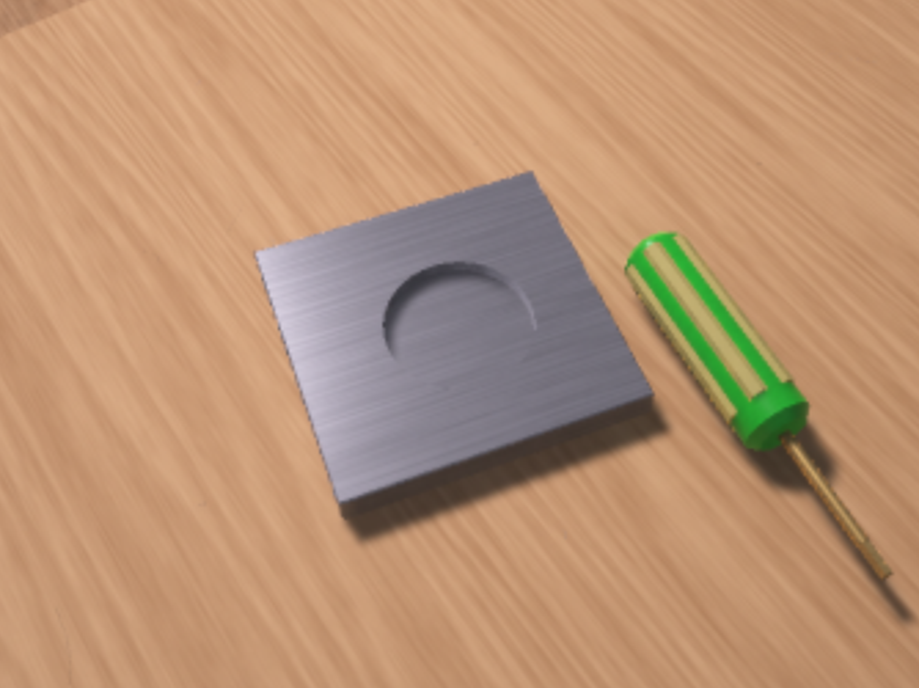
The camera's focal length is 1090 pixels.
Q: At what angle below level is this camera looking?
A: 58°.
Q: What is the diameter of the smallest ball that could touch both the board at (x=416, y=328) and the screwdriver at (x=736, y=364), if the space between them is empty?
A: 0.010 metres.
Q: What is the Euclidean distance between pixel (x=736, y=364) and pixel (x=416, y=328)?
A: 0.095 metres.
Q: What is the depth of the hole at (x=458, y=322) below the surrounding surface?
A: 0.005 metres.
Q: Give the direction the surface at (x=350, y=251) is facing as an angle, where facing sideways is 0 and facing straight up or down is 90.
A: 90°.
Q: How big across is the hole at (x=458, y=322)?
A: 0.045 metres.
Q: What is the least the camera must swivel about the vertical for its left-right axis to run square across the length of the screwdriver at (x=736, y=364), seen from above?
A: 25°.
